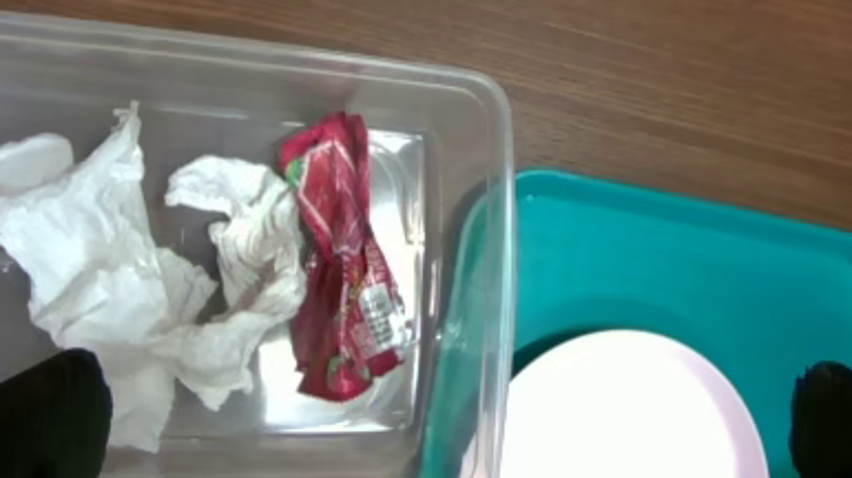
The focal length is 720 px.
(1) How far are the tips of the gripper jaws from the red wrapper at x=350, y=321, in millimetres? A rough figure will do. Reply in plain English.
Solution: I'd put it at 260 mm.
